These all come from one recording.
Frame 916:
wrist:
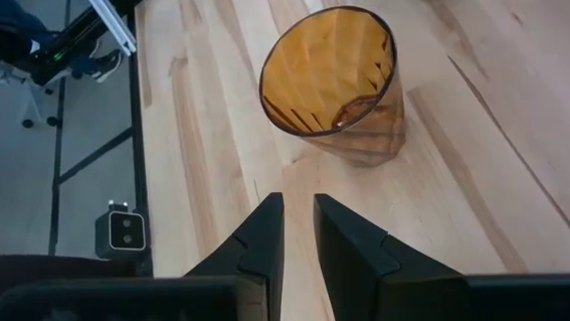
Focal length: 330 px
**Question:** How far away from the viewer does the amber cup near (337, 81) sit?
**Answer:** 27.4 centimetres

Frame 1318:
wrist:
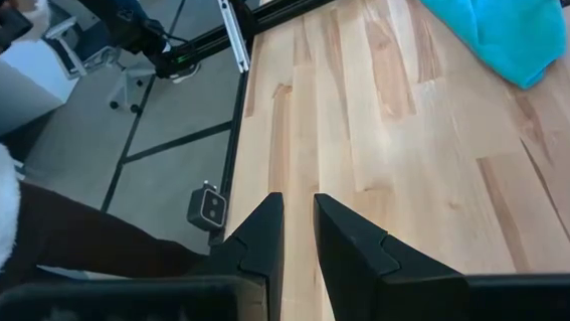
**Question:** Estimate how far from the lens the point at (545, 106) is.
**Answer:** 34.6 centimetres

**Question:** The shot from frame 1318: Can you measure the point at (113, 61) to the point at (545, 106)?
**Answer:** 282.4 centimetres

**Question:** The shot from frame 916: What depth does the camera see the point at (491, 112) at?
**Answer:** 25.3 centimetres

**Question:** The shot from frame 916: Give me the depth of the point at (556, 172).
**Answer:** 22.5 centimetres

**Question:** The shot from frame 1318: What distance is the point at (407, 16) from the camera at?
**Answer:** 51.2 centimetres

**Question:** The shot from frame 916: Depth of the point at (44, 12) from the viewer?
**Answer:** 310.4 centimetres

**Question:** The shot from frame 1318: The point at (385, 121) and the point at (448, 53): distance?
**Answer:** 12.7 centimetres

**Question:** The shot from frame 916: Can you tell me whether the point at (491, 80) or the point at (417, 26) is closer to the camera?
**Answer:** the point at (491, 80)

